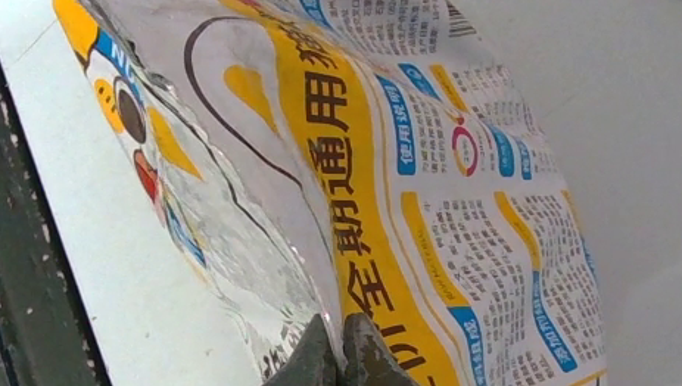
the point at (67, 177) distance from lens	46.0 cm
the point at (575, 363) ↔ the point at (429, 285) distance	9.4 cm
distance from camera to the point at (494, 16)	42.8 cm
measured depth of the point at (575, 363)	25.0 cm
